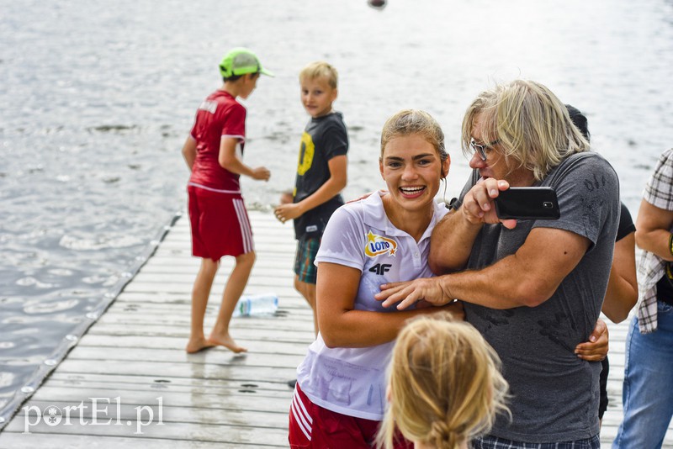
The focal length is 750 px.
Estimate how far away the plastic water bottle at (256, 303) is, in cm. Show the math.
Opposite edges: (236, 306), (278, 304)
Physical size: about 30.9 cm
Size in the image = sqrt((278 - 236)^2 + (306 - 304)^2) = 42 px
Distance from the camera = focal length * physical size / size in the image = 750 * 30.9 / 42 = 551.8 cm
